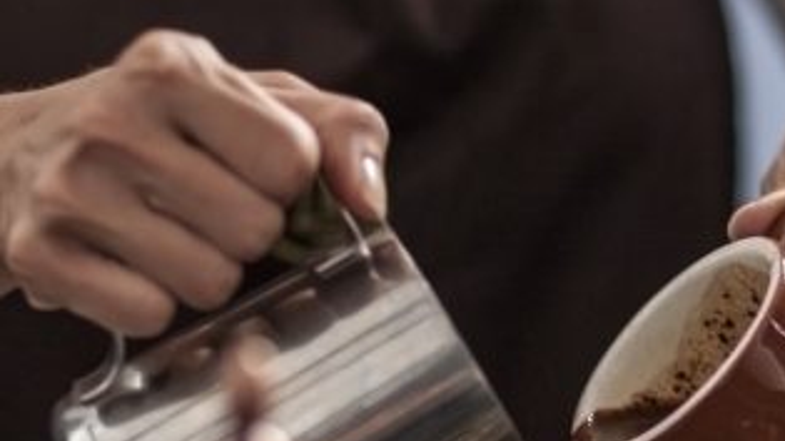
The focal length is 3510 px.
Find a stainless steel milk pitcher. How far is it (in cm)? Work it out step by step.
Location: (327, 397)
Endpoints: (68, 397), (502, 407)
Size in pixels = sqrt((502 - 68)^2 + (407 - 397)^2) = 434 px
Actual size ≈ 11.5 cm
Distance from the camera = focal length * actual size / size in pixels = 3510 * 11.5 / 434 = 93.0 cm
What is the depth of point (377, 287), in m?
0.938
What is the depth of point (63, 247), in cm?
95.3
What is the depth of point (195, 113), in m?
0.926
